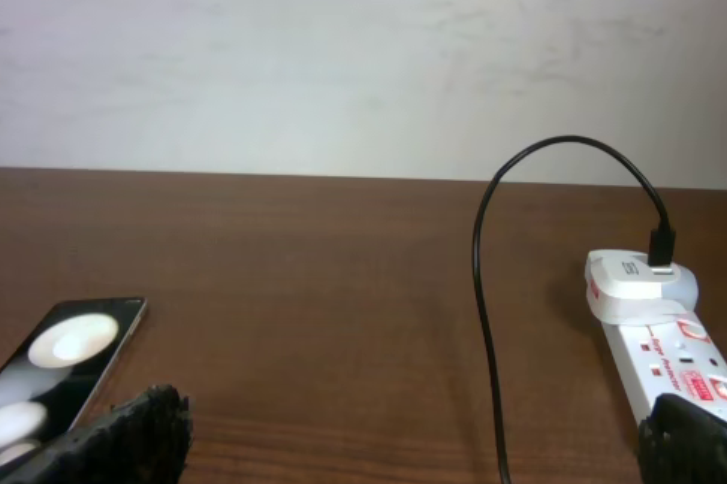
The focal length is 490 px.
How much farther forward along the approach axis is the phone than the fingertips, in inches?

approx. 6.2 in

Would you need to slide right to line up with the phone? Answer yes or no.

no

